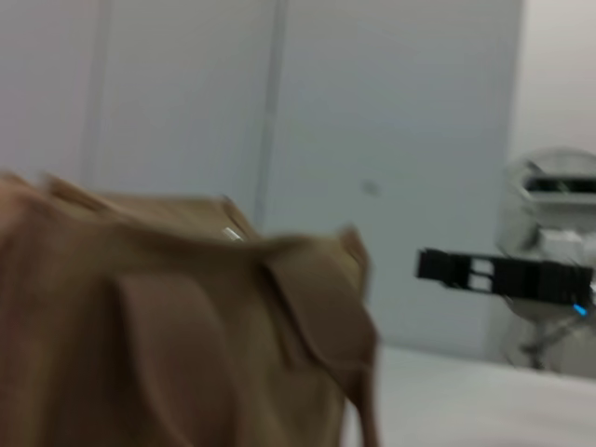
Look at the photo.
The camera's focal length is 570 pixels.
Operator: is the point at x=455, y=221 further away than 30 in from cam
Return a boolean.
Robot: True
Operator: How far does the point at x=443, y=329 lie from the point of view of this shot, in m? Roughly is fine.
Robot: About 1.06 m.
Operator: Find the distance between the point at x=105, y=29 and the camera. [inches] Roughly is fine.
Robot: About 30 in.
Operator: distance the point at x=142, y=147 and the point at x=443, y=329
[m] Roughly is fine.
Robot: About 0.63 m.
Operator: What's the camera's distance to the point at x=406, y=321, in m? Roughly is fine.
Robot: About 1.08 m.
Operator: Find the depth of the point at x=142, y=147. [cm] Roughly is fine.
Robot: About 85 cm.
